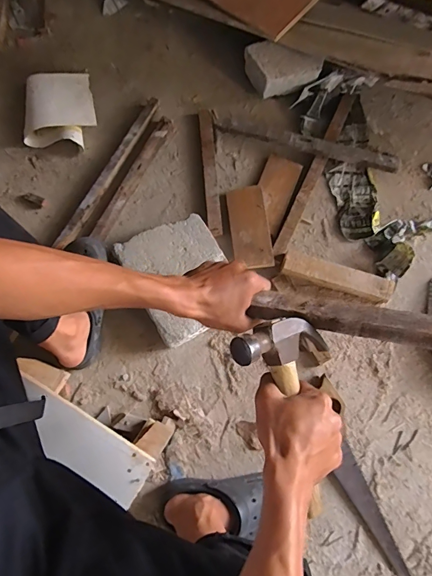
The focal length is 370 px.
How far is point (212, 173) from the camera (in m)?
0.889
